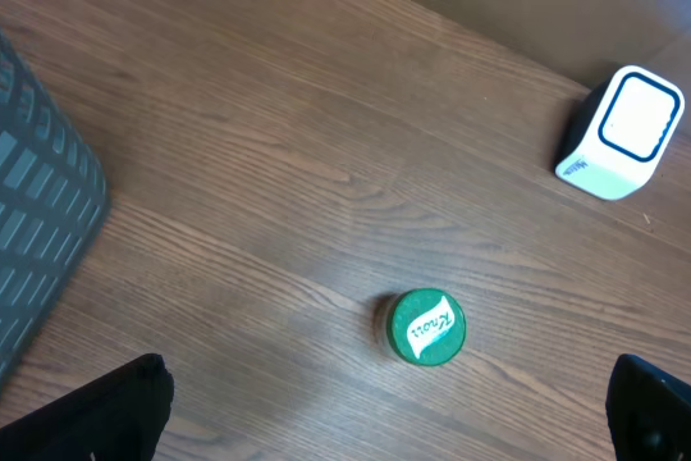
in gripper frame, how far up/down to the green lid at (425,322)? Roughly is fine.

It's 15 cm down in the gripper's frame.

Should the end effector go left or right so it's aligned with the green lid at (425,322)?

For the green lid at (425,322), it's right.

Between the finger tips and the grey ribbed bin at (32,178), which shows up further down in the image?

The finger tips are further down in the image.

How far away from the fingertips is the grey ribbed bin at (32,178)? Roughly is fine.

I'd put it at 27 cm.

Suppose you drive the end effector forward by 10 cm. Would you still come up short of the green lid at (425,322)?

Yes.

